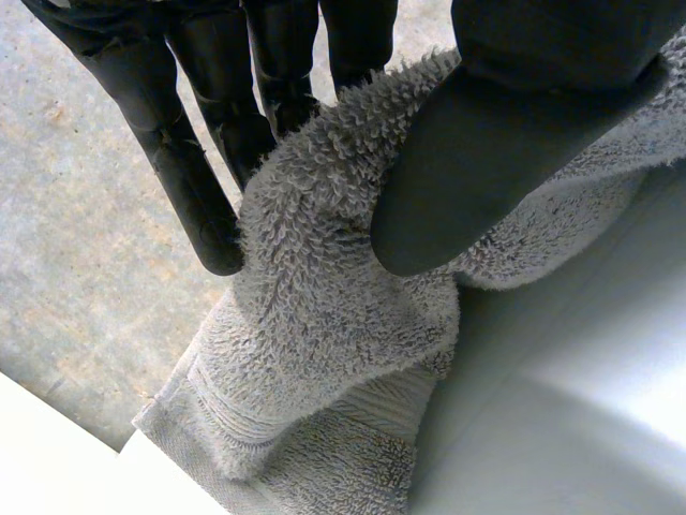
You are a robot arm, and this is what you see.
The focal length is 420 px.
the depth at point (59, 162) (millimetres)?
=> 601 mm
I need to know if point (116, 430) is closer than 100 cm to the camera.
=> Yes
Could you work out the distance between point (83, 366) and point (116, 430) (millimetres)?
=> 117 mm
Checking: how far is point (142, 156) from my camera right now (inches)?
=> 24.9 in
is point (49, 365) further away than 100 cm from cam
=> No
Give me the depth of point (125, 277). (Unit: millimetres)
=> 644 mm
